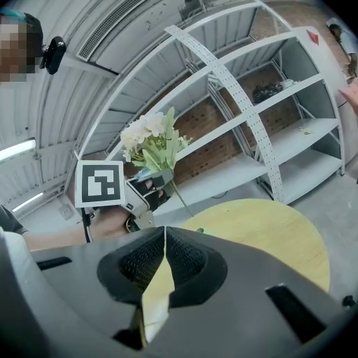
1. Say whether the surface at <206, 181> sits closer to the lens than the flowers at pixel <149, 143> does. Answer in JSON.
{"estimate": false}
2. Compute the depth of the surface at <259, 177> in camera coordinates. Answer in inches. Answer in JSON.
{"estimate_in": 51.1}
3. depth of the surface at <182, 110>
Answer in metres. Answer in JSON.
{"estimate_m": 1.180}
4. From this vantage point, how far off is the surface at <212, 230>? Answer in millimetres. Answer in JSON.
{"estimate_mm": 411}
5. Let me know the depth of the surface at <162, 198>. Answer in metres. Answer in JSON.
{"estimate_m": 1.274}
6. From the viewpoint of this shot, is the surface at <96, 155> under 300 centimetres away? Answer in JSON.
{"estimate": true}
